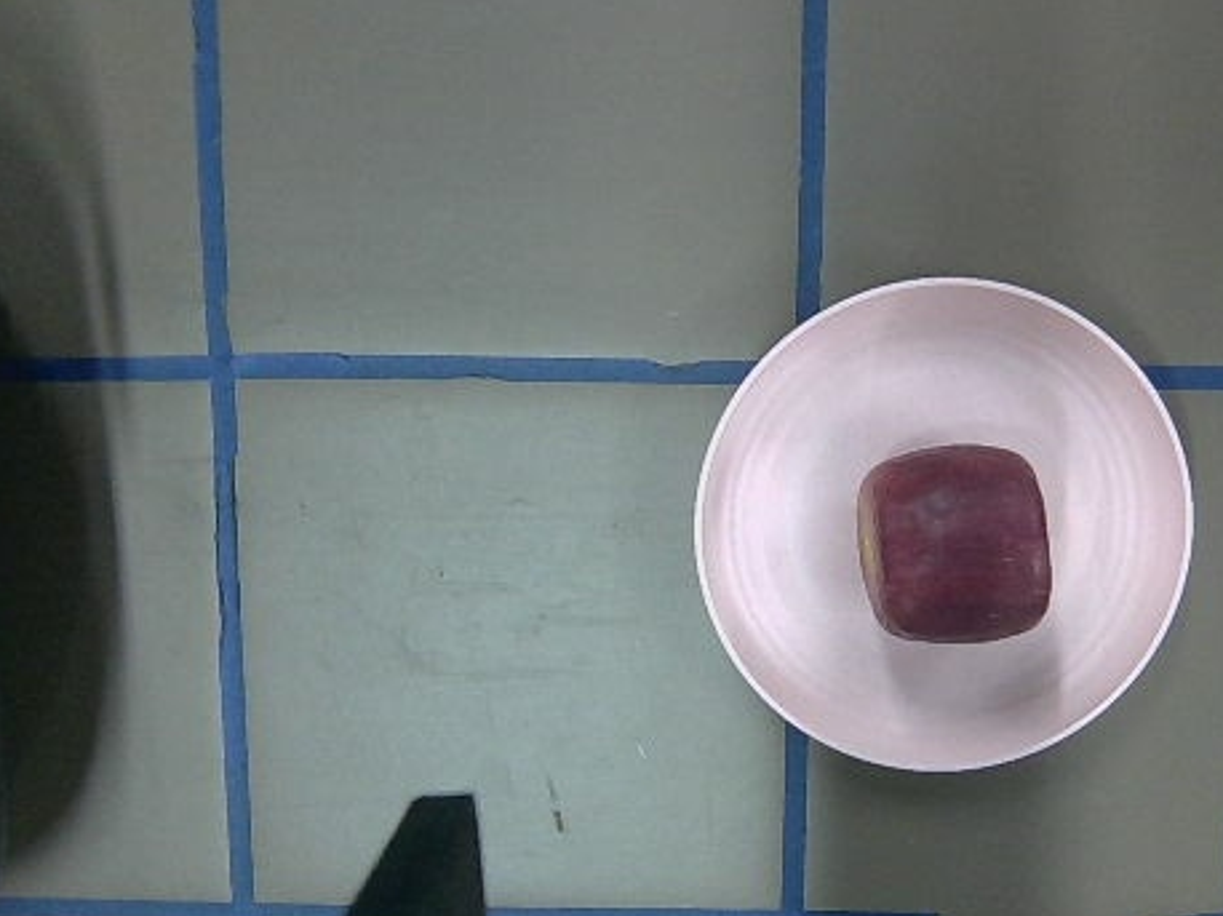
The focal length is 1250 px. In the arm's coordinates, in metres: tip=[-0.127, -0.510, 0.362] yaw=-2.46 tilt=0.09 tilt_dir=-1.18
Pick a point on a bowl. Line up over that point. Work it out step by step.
Bowl: at (930, 361)
Where the gripper would land: (791, 511)
Error right in the image ≈ 0.057 m
Error up in the image ≈ 0.059 m
Image right, in the arm's axes = (cos(yaw), sin(yaw)) = (cos(-2.46), sin(-2.46)) = (-0.777, -0.630)
Image up, in the arm's axes = (-sin(yaw), cos(yaw)) = (0.630, -0.777)
Move = error right * image right + error up * image up = 0.057 * (-0.777, -0.630) + 0.059 * (0.630, -0.777) = (-0.007, -0.082) m
Goal = tip + move = (-0.127, -0.510) + (-0.007, -0.082) = (-0.134, -0.592) m
Length of the move = sqrt((-0.007)^2 + (-0.082)^2) = 0.082 m
Lined up before moving (within 0.02 m)? 0.082 >= 0.02, so no
